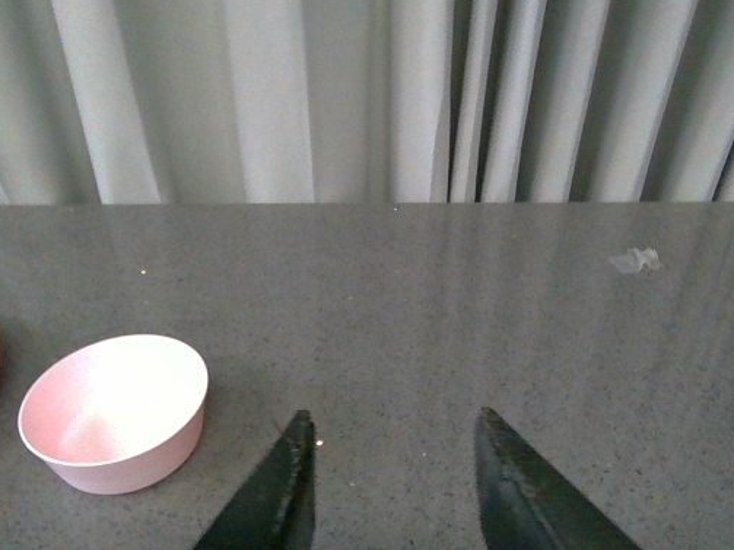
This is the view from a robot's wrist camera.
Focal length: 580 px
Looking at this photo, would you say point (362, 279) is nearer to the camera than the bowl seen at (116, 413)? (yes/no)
No
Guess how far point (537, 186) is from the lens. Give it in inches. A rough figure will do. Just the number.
28
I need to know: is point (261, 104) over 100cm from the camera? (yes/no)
No
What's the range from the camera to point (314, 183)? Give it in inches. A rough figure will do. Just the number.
28
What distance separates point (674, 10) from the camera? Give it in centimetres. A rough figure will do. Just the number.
59
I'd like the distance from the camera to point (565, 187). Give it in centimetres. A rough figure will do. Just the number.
71
